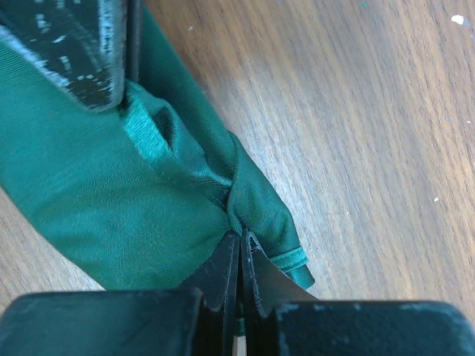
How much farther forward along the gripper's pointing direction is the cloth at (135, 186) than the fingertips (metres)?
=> 0.007
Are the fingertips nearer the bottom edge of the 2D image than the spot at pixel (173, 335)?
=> No.
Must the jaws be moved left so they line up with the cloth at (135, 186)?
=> Yes.
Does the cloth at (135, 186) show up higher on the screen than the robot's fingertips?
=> Yes.
